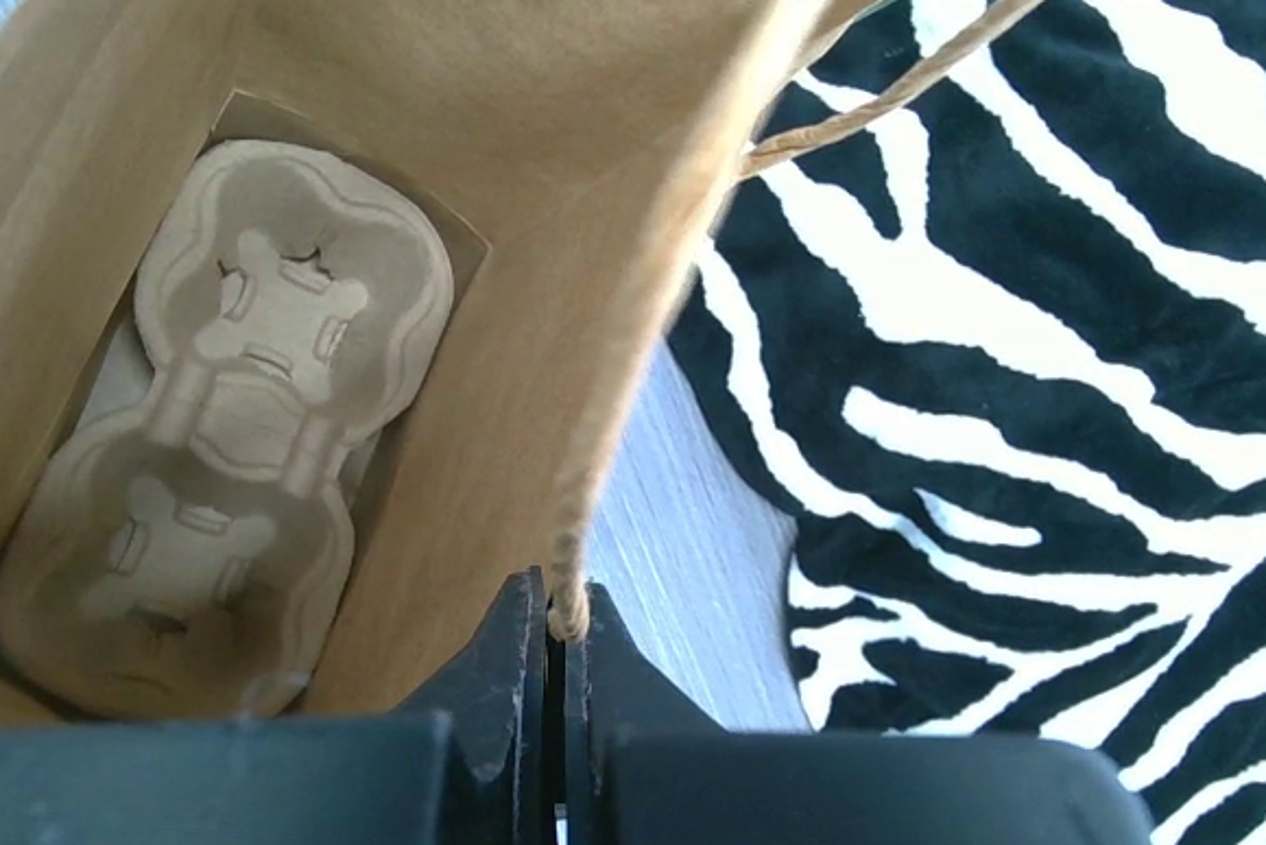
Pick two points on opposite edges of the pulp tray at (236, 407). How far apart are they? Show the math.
Actual size ≈ 8.0 cm
Opposite edges: (98, 380), (349, 498)
Size in the image = √((349 − 98)² + (498 − 380)²) = 277 px
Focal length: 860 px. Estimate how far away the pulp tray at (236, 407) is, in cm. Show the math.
Distance from the camera = focal length × actual size / size in the image = 860 × 8.0 / 277 = 24.8 cm
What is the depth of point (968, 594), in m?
0.44
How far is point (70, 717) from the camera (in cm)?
25.2
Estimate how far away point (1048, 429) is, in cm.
39.5
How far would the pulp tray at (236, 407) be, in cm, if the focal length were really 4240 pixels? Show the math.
Distance from the camera = focal length × actual size / size in the image = 4240 × 8.0 / 277 = 122.5 cm
